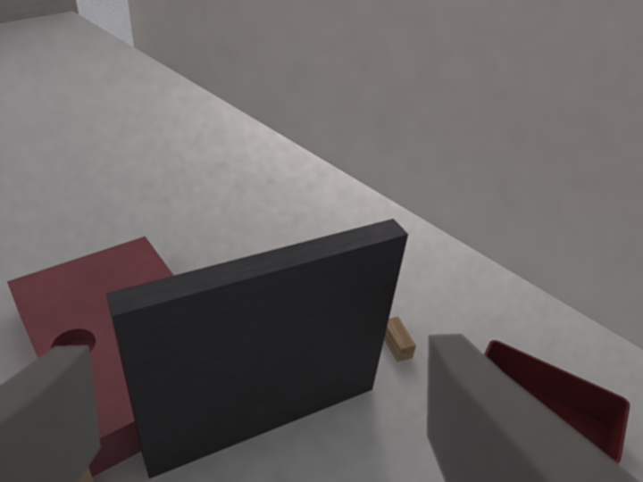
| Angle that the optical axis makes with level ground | 39° |
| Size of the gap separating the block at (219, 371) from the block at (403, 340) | 40 mm |
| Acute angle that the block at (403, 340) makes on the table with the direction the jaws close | 72° |
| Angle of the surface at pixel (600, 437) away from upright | 90° |
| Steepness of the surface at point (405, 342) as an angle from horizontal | 1° |
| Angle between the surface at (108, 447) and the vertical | 0° |
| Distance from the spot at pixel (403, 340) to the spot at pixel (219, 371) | 219 mm |
